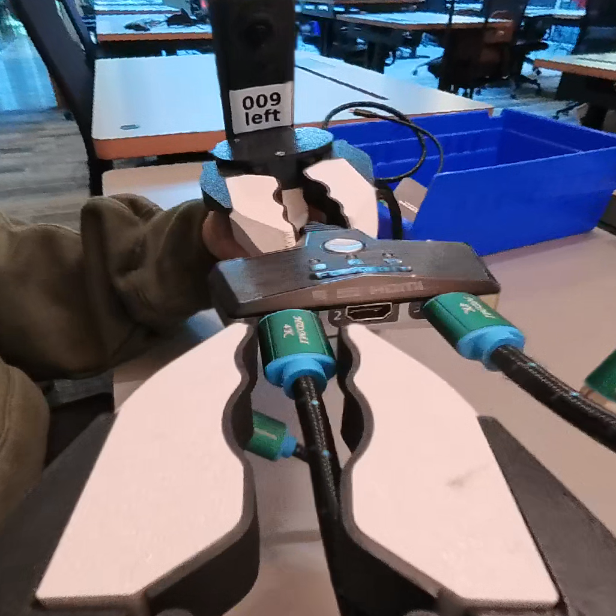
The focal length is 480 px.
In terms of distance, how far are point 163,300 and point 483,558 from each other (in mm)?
310

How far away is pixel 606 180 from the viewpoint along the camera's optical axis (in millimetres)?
561

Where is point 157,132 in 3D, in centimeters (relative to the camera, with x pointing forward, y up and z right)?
(84.2, 28.5, -25.5)

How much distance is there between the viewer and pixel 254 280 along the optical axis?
0.162 meters

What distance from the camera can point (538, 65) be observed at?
2.282 metres

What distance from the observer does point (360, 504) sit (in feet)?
0.241

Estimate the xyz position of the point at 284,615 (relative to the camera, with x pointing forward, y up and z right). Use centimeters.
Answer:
(21.4, -14.7, -1.2)

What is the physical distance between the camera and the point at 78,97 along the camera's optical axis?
1.226m

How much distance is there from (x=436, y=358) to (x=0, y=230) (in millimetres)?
346

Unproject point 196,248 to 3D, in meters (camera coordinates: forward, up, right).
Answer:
(0.340, 0.038, -0.078)

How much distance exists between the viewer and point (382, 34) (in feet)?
12.103

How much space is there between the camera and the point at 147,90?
3.906 ft

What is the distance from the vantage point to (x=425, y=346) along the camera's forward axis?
40.3 cm

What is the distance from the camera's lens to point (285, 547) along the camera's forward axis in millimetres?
245
